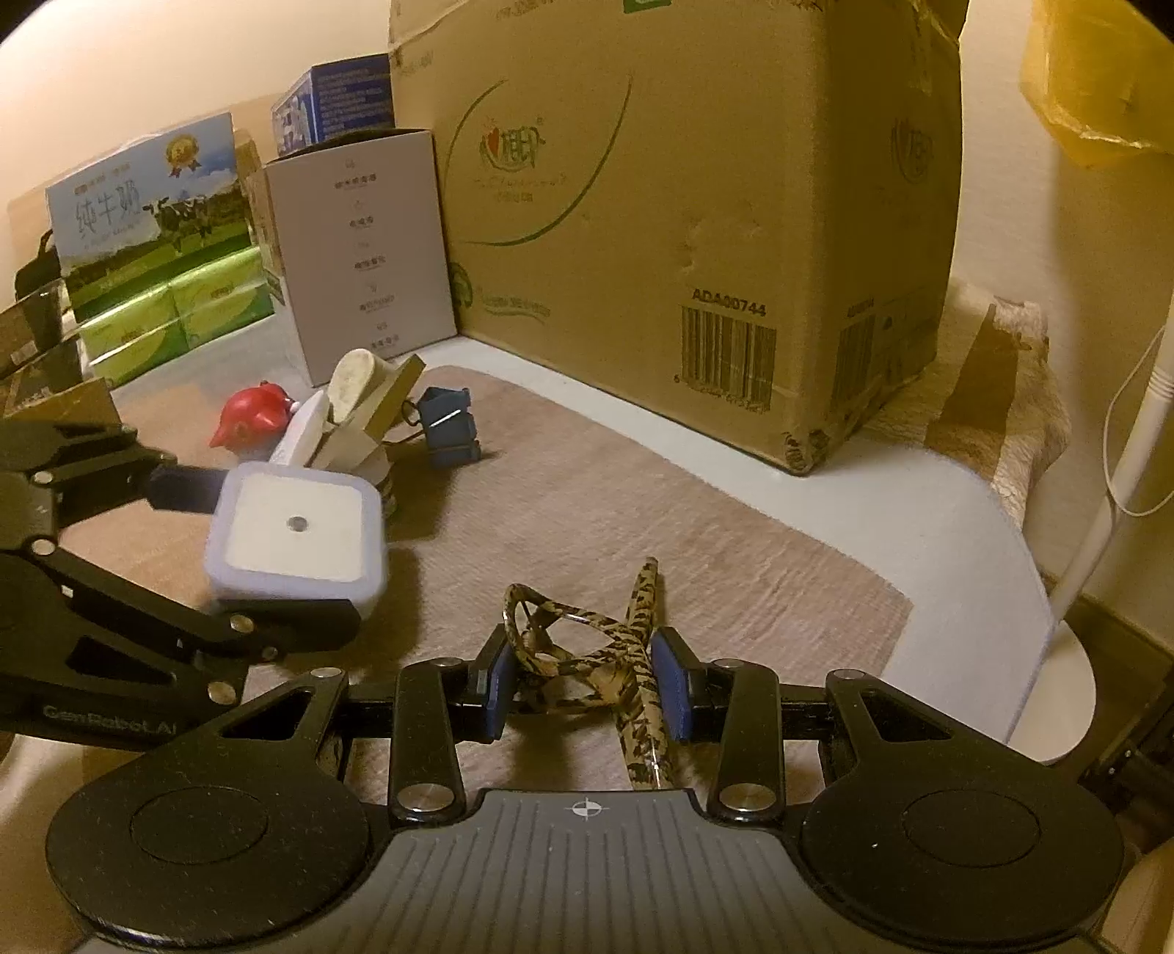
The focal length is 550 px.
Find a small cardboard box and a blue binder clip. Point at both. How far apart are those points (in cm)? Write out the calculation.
Small cardboard box: at (356, 213), depth ≈ 33.6 cm
Blue binder clip: at (446, 419), depth ≈ 26.5 cm
Offset in the image plane ≈ 19.7 cm
Depth offset = 33.6 − 26.5 = 7.1 cm
Distance = √(offset in the image plane² + depth offset²) = √(19.7² + 7.1²) = 20.9 cm
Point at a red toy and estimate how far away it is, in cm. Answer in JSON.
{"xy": [254, 419], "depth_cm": 28.0}
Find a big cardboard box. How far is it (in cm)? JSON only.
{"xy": [703, 210], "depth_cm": 21.6}
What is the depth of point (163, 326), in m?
0.490
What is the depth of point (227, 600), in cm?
14.7
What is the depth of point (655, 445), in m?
0.284
